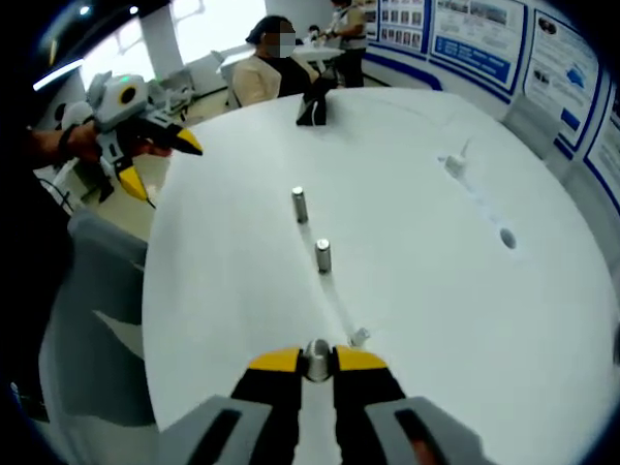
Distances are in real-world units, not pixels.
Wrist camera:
Straight-line distance, pixel <450, 241> to pixel <284, 234>: 235 millimetres.
Between pixel <158, 272> and pixel <316, 120>, the one that comes first in depth is pixel <158, 272>.
Pixel <450, 241> is at a depth of 264 millimetres.
